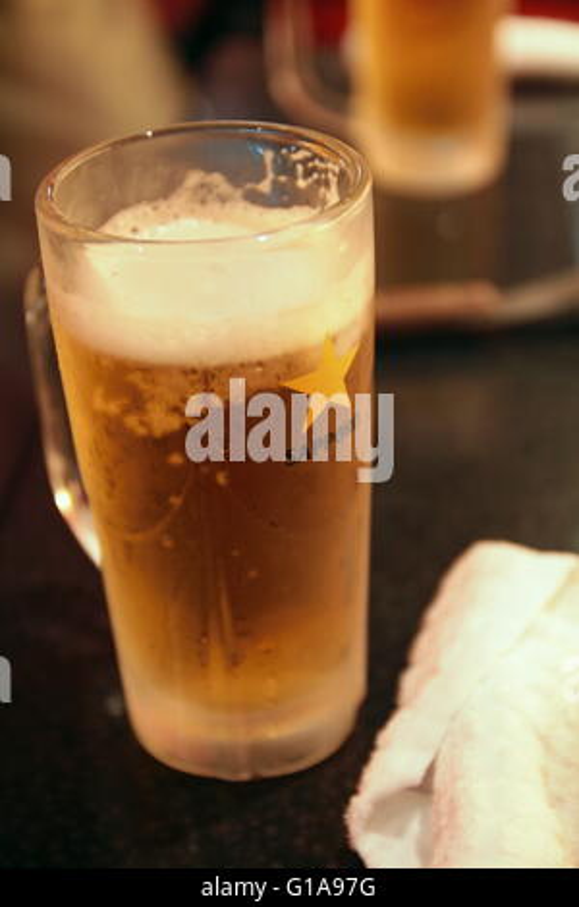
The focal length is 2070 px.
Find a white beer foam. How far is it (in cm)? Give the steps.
Location: (217, 284)
Edges: (55, 296), (371, 276)
Size in the image = sqrt((371 - 55)**2 + (296 - 276)**2) = 317 px
True size ~ 7.5 cm
Distance = focal length * true size / size in the image = 2070 * 7.5 / 317 = 49.0 cm
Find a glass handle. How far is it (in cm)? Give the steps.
Location: (56, 421)
Edges: (29, 274), (95, 560)
Size in the image = sqrt((95 - 29)**2 + (560 - 274)**2) = 294 px
True size ~ 8.2 cm
Distance = focal length * true size / size in the image = 2070 * 8.2 / 294 = 57.7 cm
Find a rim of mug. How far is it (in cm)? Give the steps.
Location: (240, 128)
Edges: (35, 197), (367, 170)
Size in the image = sqrt((367 - 35)**2 + (197 - 170)**2) = 333 px
True size ~ 8.1 cm
Distance = focal length * true size / size in the image = 2070 * 8.1 / 333 = 50.4 cm
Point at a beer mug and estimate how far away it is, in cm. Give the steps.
Location: (165, 371)
Edges: (182, 128), (246, 776)
Size in the image = sqrt((246 - 182)**2 + (776 - 128)**2) = 651 px
True size ~ 16.5 cm
Distance = focal length * true size / size in the image = 2070 * 16.5 / 651 = 52.5 cm
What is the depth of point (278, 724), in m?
0.56
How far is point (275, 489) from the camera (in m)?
0.51
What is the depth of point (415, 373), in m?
0.74
